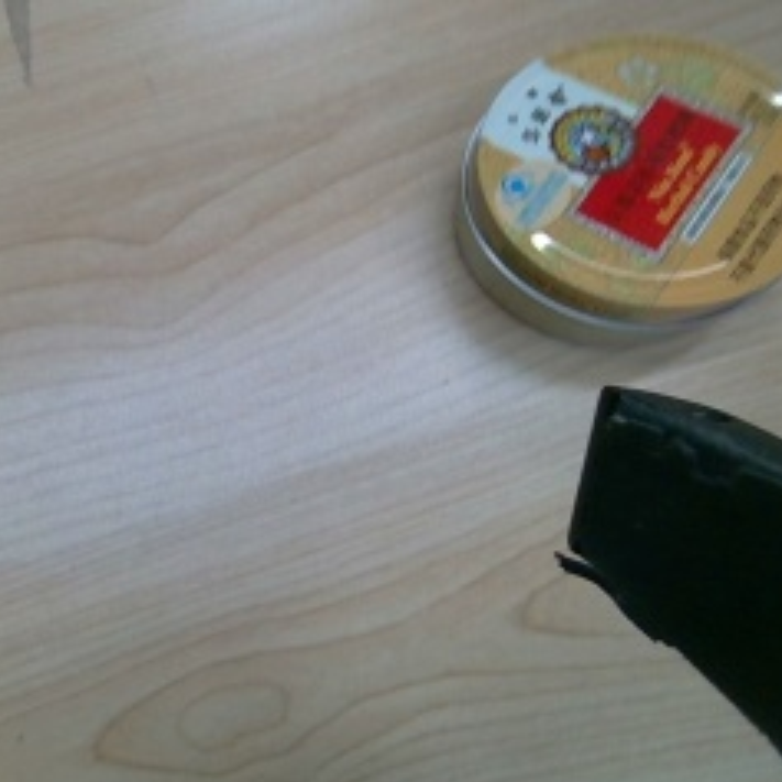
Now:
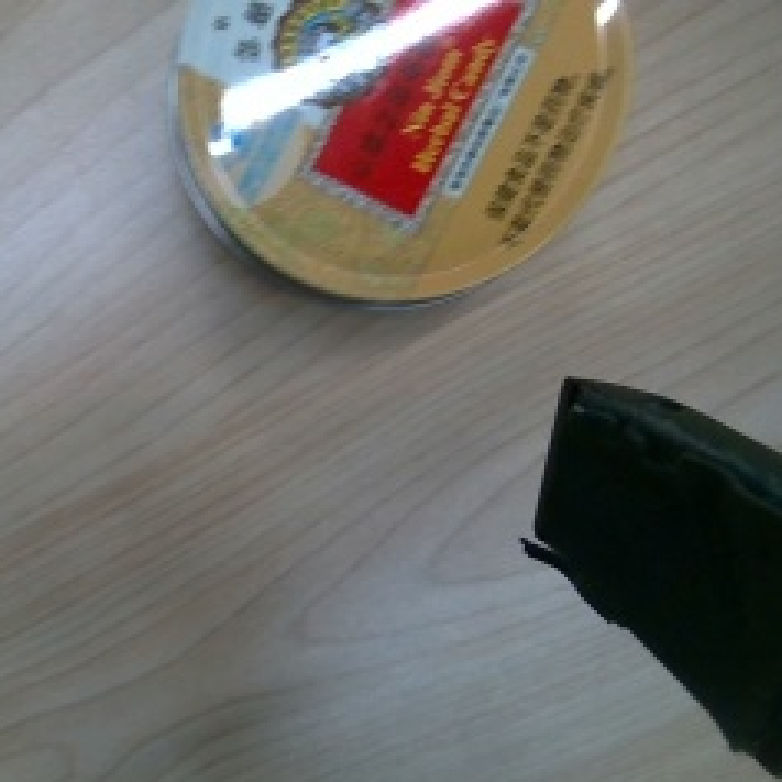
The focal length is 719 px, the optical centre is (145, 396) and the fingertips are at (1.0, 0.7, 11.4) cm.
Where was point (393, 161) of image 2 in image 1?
[640, 214]
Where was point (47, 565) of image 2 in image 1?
[297, 515]
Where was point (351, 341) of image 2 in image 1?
[586, 371]
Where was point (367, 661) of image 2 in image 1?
[591, 659]
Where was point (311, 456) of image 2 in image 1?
[545, 459]
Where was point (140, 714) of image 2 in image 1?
[362, 669]
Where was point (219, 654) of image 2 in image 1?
[445, 623]
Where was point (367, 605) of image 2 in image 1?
[592, 602]
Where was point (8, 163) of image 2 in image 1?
[319, 213]
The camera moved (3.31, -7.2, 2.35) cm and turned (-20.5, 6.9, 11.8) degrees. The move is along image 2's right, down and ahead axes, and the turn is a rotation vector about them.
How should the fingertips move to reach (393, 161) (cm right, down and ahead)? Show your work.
Match in image 1: (640, 214)
Lens distortion: small
Without the rotation = (640, 214) rotated by (20.5, -6.9, -11.8) degrees = (524, -182)
Parallax in y = -182 - 161 = -343 px
Pixels from centre = -182 - 396 = -578 px
Depth = (focal length · move down - pixels from centre · move ahead) / parallax = (719 · (-7.2) - (-578) · 2.35) / (-343) = (-5176.8 - (-1358.3)) / (-343) = -3818.5 / (-343) = 11.1 cm
Right of the camera = (x - centre x) · depth / focal length = (393 - 145) · 11.1 / 719 = 3.8 cm
Down from the camera = (y - centre y) · depth / focal length = (161 - 396) · 11.1 / 719 = -3.6 cm
From the fingertips = (right, down, depth) - fingertips = (3.8, -3.6, 11.1) - (1.0, 0.7, 11.4) = (2.8, -4.3, -0.3) cm
Would closing now pinch that exact spot? no
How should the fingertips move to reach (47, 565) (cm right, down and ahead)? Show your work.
Match in image 1: (297, 515)
Lens distortion: small
Without the rotation = (297, 515) rotated by (20.5, -6.9, -11.8) degrees = (204, 232)
Parallax in y = 232 - 565 = -333 px
Pixels from centre = 232 - 396 = -164 px
Depth = (focal length · move down - pixels from centre · move ahead) / parallax = (719 · (-7.2) - (-164) · 2.35) / (-333) = (-5176.8 - (-385.4)) / (-333) = -4791.4 / (-333) = 14.4 cm
Right of the camera = (x - centre x) · depth / focal length = (47 - 145) · 14.4 / 719 = -2.0 cm
Down from the camera = (y - centre y) · depth / focal length = (565 - 396) · 14.4 / 719 = 3.4 cm
From the fingertips = (right, down, depth) - fingertips = (-2.0, 3.4, 14.4) - (1.0, 0.7, 11.4) = (-3.0, 2.7, 3.0) cm
Would closing now pinch that exact spot? no
